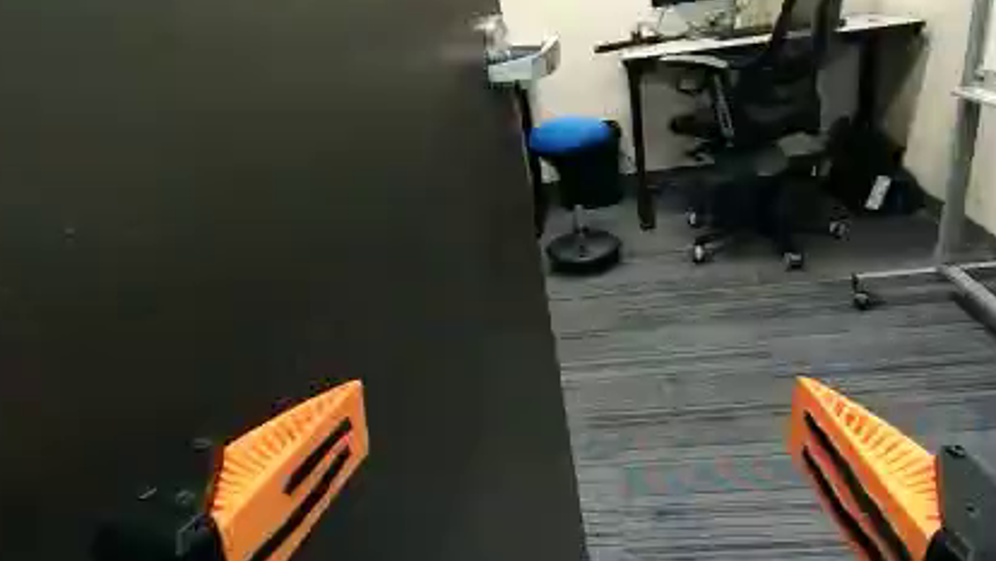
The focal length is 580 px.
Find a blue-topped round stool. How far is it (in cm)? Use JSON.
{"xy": [581, 145], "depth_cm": 215.3}
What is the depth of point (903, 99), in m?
2.546
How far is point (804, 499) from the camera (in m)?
1.246
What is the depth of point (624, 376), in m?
1.723
